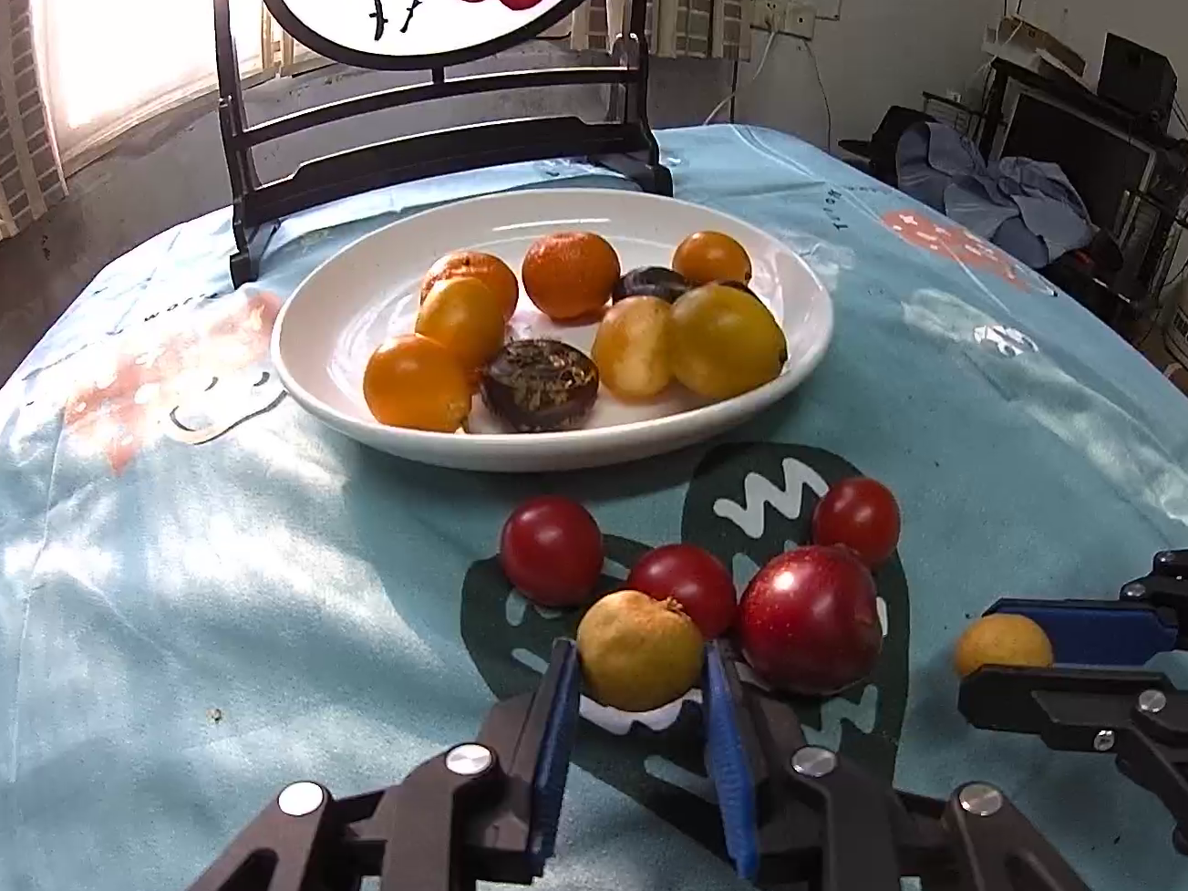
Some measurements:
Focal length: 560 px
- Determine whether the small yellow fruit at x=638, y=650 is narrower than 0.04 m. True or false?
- true
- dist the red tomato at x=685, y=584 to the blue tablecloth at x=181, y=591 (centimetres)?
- My estimate is 17.1 cm.
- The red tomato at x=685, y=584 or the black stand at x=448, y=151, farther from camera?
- The black stand is the farther one.
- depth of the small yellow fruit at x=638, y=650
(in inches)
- That's 4.5 in.
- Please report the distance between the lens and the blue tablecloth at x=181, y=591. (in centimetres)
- Roughly 14.5 cm.
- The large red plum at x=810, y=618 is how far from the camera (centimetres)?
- 12.8 cm.
